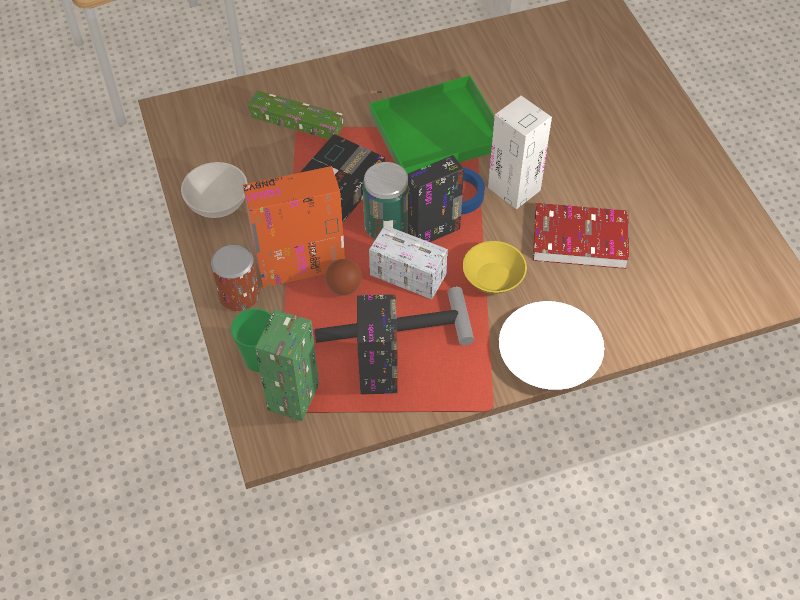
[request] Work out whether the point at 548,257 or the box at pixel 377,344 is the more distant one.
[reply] the point at 548,257
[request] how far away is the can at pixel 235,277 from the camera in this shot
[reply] 194cm
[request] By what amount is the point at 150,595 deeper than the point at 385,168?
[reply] 41cm
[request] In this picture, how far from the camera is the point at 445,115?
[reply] 230cm
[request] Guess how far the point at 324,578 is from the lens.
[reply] 246cm
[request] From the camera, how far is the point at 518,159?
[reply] 205cm
